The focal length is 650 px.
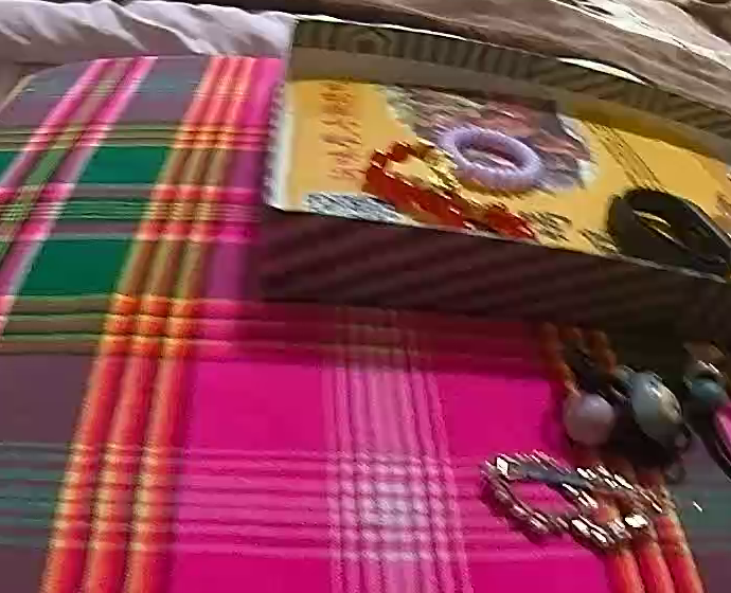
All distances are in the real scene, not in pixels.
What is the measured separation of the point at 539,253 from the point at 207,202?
13.3 centimetres

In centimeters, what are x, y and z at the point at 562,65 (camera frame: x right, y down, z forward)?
(12.1, -15.7, 39.4)

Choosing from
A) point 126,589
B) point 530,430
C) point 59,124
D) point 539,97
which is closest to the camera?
point 126,589

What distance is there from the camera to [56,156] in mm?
281

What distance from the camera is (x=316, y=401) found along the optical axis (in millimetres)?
183

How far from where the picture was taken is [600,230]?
283 millimetres

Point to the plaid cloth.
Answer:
(263, 471)

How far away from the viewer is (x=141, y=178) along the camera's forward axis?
0.883 ft

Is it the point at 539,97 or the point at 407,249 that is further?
the point at 539,97

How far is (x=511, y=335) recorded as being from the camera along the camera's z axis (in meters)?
0.220

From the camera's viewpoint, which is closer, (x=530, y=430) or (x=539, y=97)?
(x=530, y=430)

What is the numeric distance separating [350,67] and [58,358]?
26.9 cm

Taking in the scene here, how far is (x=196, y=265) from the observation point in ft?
0.739

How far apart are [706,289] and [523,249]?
0.246ft

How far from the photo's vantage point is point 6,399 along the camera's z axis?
16.8cm

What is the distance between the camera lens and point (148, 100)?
33.6 cm

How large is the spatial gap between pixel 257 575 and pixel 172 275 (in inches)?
4.54

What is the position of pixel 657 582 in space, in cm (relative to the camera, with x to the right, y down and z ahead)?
(7.9, 7.4, 15.0)
